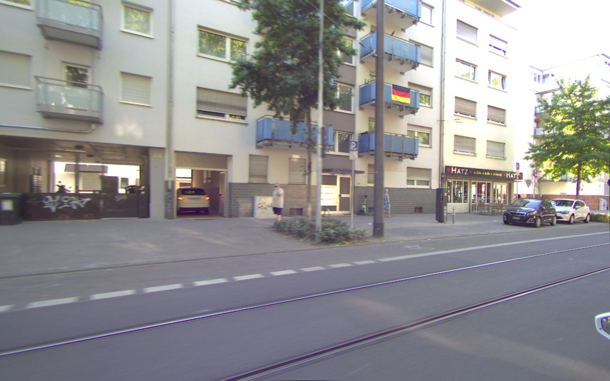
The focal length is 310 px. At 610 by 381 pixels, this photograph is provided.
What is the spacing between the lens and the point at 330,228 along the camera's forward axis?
36.7 ft

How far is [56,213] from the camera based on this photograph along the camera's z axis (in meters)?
12.0

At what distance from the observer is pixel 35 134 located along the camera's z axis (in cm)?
1131

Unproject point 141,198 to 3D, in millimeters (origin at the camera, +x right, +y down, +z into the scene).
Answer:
(-7106, 241, 13441)

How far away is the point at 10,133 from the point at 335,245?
12.0m

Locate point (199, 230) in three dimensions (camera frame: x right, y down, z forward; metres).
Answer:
(-3.66, 1.25, 10.66)

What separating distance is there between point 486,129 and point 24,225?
2910 centimetres

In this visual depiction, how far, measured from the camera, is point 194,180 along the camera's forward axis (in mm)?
23491

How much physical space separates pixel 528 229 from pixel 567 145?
1229 cm

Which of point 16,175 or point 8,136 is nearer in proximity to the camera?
point 8,136

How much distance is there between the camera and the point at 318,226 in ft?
32.1

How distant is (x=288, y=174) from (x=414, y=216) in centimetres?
758

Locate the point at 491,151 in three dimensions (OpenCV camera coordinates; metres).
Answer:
(15.37, -3.34, 26.14)

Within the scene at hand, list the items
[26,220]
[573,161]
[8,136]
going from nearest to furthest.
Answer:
1. [26,220]
2. [8,136]
3. [573,161]

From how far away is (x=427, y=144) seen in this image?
2220 centimetres

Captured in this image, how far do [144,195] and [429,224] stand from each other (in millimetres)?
12849

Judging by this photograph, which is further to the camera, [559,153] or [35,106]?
[559,153]

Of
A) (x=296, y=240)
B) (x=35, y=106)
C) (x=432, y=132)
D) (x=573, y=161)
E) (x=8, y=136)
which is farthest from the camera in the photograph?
(x=573, y=161)

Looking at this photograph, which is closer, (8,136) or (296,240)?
(296,240)

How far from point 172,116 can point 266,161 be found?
4.74 meters

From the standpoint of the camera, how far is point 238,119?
15391 millimetres

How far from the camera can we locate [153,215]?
13468mm

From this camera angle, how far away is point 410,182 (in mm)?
21492
